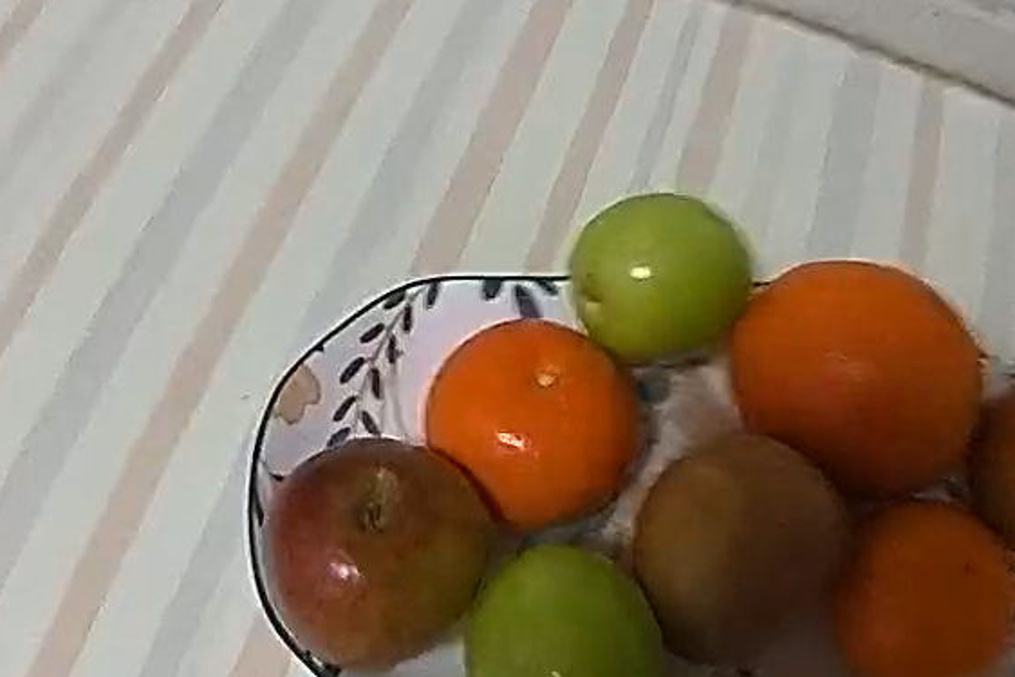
<question>The striped mat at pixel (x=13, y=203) and the patterned plate at pixel (x=309, y=370): distance? No need to be exact.</question>
<answer>6 inches</answer>
<question>Which is nearest the camera out of the striped mat and the back green apple?</question>
<answer>the back green apple</answer>
<question>Please work out how wide the back green apple is. No need to be exact.</question>
<answer>2 inches</answer>
